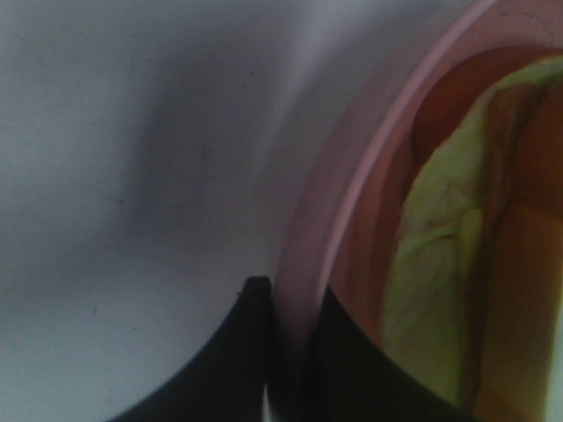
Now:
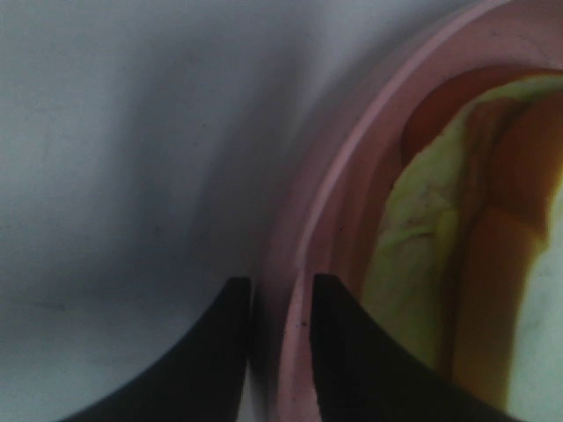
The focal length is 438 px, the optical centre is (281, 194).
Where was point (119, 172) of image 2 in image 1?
[187, 95]
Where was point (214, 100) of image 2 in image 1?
[266, 52]
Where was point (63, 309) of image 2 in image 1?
[127, 197]
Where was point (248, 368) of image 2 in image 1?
on the gripper
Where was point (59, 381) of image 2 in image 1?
[113, 258]
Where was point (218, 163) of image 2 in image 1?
[261, 104]
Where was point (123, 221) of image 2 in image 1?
[183, 135]
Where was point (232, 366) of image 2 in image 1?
on the gripper
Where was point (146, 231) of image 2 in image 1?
[198, 148]
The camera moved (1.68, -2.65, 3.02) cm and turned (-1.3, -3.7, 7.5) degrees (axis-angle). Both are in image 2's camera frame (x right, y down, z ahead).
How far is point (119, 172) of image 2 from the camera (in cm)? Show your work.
Match in image 1: (187, 95)
Lens distortion: small
Without the rotation = (187, 95) rotated by (1.3, 3.7, -7.5) degrees = (203, 97)
Parallax in x = 203 - 119 = 84 px
Pixels from centre = 203 - 281 = -78 px
Depth = (focal length * move right - pixels from centre * move ahead) / parallax = (438 * 1.68 - (-78) * 3.02) / 84 = (735.84 - (-235.56)) / 84 = 971.4 / 84 = 11.6 cm
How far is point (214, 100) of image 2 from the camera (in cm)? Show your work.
Match in image 1: (266, 52)
Lens distortion: small
Without the rotation = (266, 52) rotated by (1.3, 3.7, -7.5) degrees = (275, 43)
Parallax in x = 275 - 214 = 61 px
Pixels from centre = 275 - 281 = -6 px
Depth = (focal length * move right - pixels from centre * move ahead) / parallax = (438 * 1.68 - (-6) * 3.02) / 61 = (735.84 - (-18.12)) / 61 = 753.96 / 61 = 12.4 cm
